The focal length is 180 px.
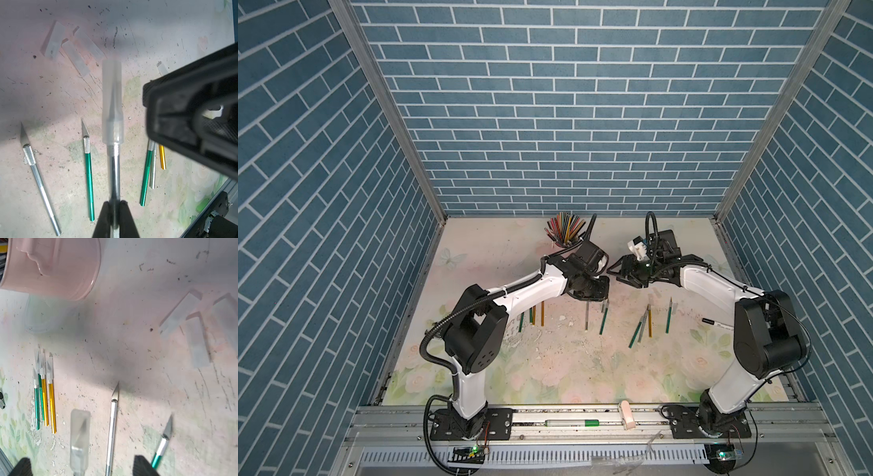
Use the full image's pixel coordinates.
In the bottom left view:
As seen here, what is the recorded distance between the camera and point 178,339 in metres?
0.187

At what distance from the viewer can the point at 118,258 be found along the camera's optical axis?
0.217 metres

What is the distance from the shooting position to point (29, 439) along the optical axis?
0.421 m

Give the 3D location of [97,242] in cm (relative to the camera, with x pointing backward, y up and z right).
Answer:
(-22.8, 13.4, -2.9)

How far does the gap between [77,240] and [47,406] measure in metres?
0.277

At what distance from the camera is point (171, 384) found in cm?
19.5

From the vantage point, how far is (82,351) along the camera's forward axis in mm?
269

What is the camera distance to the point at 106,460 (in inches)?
9.79

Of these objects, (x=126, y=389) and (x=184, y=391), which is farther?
(x=126, y=389)

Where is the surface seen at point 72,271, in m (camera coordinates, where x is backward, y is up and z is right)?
(-0.205, 0.094, -0.055)

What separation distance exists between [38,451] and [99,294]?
37.0 centimetres

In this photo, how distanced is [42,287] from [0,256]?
57mm

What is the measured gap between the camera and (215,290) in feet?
0.552

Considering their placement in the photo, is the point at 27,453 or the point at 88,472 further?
the point at 27,453

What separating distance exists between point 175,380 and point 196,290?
7.8 cm

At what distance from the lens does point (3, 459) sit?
22.64 inches
